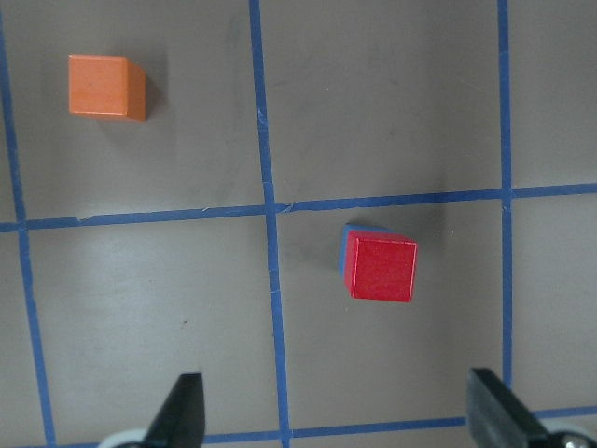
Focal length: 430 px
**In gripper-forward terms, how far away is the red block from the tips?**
Approx. 7.3 in.

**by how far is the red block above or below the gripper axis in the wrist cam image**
0.2 in up.

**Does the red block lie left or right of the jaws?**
Right.

